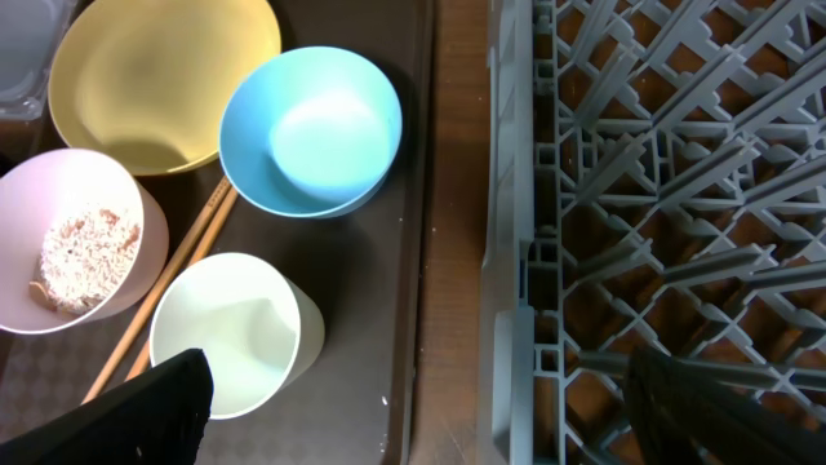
For a straight-on approach to the bowl at (311, 123), shift the end effector 7.4 cm to the left and 1.5 cm up.
The small white cup sits 19.4 cm from the gripper's fingertips.
The remaining forward travel before the fingers are even with the bowl at (311, 123) is 24.2 cm.
